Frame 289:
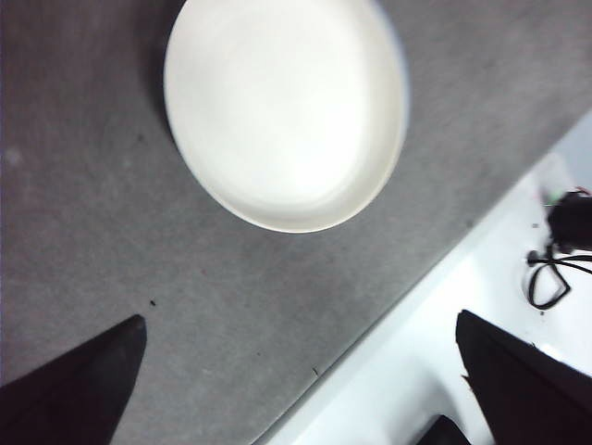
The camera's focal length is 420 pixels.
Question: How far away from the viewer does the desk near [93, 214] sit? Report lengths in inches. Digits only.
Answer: 11.8

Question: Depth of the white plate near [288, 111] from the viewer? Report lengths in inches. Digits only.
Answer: 13.7

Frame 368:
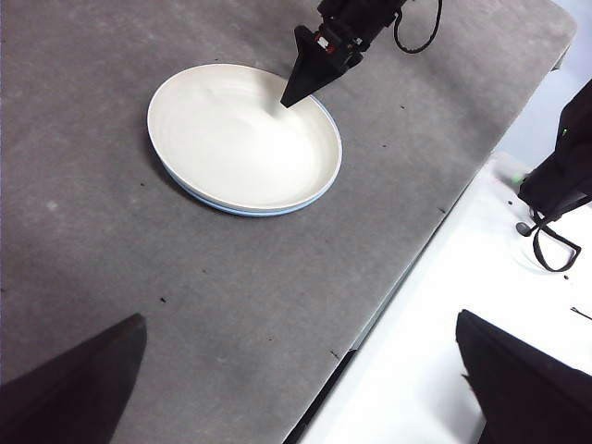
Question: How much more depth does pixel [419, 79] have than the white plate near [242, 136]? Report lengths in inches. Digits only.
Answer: 5.3

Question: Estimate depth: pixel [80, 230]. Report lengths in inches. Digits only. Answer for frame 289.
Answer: 11.7

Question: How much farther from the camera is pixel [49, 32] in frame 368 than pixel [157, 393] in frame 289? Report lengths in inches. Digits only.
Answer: 6.1

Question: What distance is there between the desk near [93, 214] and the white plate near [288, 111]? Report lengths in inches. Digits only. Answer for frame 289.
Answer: 6.6

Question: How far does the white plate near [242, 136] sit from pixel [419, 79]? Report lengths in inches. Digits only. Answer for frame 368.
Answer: 11.4

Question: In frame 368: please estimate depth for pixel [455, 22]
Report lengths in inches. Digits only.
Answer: 27.4

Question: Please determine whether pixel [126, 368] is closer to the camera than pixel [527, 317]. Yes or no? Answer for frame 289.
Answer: Yes

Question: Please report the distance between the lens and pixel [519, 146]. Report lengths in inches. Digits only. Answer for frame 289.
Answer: 18.3

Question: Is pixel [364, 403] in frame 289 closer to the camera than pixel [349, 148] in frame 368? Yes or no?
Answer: Yes

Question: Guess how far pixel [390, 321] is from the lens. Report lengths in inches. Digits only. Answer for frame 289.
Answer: 16.3

